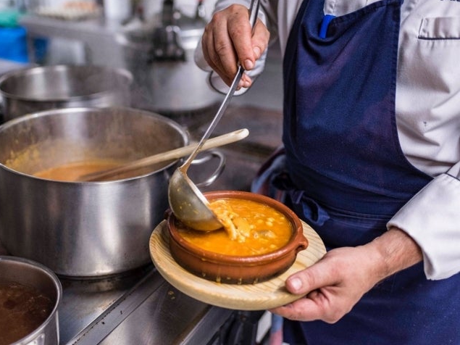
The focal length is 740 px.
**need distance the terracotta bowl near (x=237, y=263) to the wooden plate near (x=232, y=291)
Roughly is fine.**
4cm.

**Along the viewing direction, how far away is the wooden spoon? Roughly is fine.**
120cm.

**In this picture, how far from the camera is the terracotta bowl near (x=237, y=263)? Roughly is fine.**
97cm.

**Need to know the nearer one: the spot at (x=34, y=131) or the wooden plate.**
The wooden plate.

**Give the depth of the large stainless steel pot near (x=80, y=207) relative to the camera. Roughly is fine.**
109cm.

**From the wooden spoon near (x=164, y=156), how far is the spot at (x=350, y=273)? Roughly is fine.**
36cm.

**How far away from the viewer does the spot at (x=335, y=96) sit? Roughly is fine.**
116cm.

